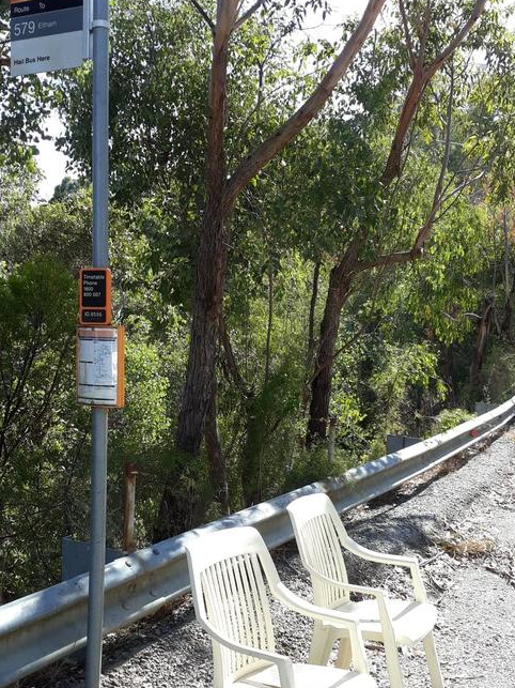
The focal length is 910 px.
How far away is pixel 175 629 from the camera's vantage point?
191 inches

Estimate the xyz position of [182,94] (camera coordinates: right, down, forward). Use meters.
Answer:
(-0.78, -2.59, 9.52)

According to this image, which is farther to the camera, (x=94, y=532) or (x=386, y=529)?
(x=386, y=529)

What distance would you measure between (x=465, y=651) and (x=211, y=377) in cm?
348

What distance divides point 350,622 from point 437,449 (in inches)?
246

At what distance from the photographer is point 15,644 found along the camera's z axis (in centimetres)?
368

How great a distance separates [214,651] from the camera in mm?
3521

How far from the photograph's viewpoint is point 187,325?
1172 centimetres

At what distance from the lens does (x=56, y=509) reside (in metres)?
7.15

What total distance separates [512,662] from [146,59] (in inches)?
275

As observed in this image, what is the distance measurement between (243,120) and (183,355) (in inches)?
136

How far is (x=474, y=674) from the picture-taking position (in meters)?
4.86

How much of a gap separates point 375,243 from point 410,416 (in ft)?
39.3

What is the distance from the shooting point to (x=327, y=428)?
10.9m

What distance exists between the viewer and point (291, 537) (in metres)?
6.08

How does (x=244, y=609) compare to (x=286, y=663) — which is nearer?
(x=286, y=663)

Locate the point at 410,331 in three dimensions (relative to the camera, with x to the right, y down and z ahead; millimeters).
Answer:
(3785, -315, 22423)

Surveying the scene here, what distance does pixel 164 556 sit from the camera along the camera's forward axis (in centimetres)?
464

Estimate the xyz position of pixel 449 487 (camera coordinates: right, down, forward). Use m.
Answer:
(2.01, 1.50, 9.47)

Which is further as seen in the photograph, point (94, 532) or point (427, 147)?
point (427, 147)

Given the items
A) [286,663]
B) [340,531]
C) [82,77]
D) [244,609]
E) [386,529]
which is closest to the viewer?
[286,663]

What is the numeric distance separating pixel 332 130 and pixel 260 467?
368cm

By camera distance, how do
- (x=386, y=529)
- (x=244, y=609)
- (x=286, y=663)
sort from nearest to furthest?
1. (x=286, y=663)
2. (x=244, y=609)
3. (x=386, y=529)
